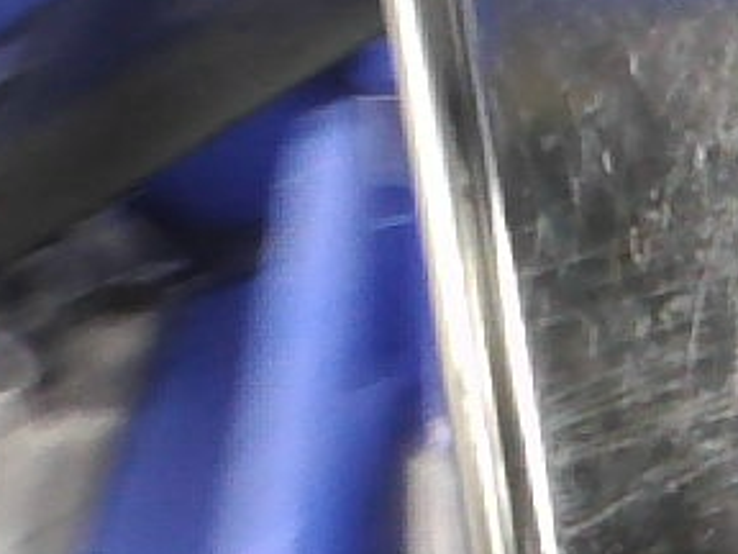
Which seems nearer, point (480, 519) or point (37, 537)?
point (480, 519)

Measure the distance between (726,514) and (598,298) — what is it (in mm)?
37

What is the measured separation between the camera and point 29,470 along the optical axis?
1.608 ft

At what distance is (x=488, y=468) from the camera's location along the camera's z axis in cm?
17.5

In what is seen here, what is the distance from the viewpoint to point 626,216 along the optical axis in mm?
189

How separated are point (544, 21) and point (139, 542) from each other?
32.8 centimetres

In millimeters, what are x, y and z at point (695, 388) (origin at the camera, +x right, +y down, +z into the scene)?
(48, 16, 182)

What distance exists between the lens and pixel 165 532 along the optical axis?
47.1 cm

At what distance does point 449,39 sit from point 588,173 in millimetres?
32

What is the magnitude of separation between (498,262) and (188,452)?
12.61 inches

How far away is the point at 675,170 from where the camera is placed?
19.0 centimetres

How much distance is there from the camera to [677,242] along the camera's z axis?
188mm

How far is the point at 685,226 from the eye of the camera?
18.9 cm

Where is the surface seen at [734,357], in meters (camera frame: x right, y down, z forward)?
(0.054, 0.012, 0.184)

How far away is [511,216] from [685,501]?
0.050 metres

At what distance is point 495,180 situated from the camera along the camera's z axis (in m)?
0.193

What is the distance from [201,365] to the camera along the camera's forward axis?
52.1 cm

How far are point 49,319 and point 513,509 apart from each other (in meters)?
0.390

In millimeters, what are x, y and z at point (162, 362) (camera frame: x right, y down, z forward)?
(-83, 35, 526)
